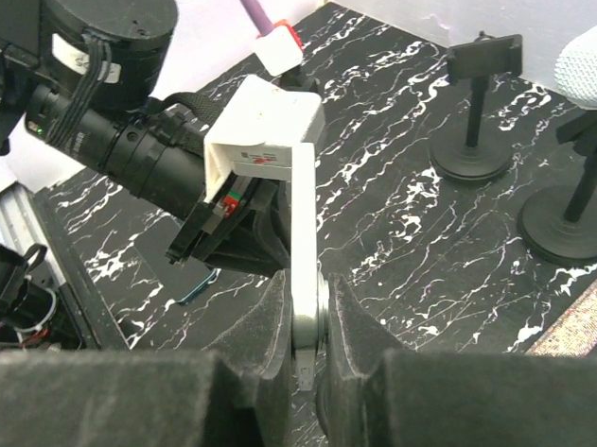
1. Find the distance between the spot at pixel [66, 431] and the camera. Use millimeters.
About 30 mm.
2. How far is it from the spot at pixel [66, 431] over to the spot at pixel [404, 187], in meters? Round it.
About 0.57 m.
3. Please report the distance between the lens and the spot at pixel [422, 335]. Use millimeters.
About 453 mm.
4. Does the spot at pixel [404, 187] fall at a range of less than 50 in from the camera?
Yes.
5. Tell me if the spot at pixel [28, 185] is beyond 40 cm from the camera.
Yes.
